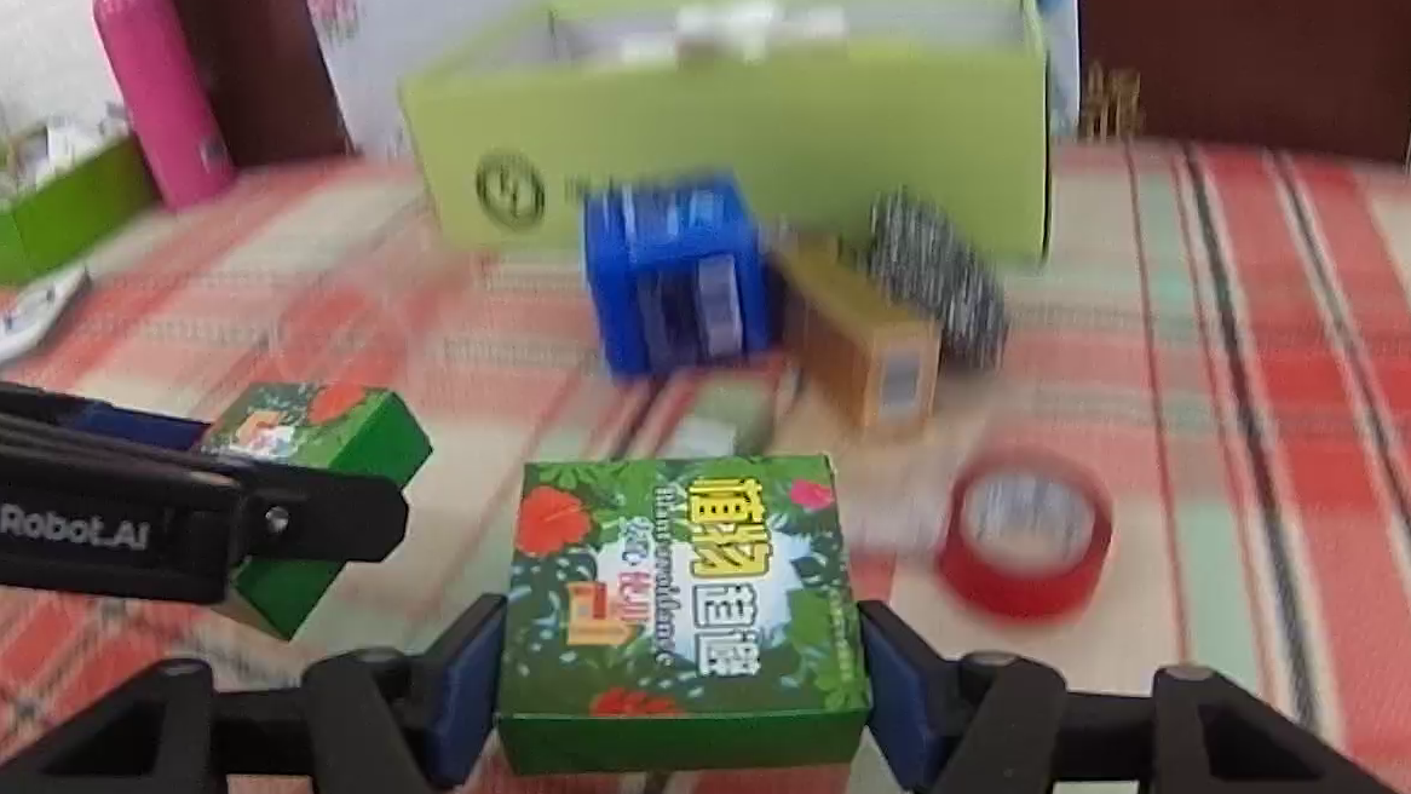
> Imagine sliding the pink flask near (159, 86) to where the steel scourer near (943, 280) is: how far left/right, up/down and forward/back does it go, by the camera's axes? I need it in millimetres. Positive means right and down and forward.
(480, 194, -277)
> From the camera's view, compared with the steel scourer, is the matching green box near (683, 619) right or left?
left
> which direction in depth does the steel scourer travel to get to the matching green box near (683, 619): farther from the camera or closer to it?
closer
